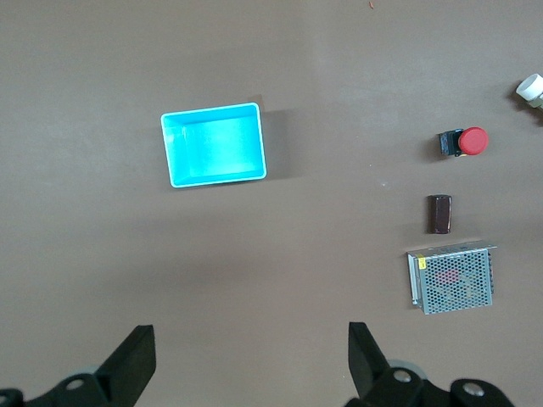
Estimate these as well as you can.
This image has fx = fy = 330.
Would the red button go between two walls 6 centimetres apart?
yep
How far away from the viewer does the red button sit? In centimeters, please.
45.5 centimetres
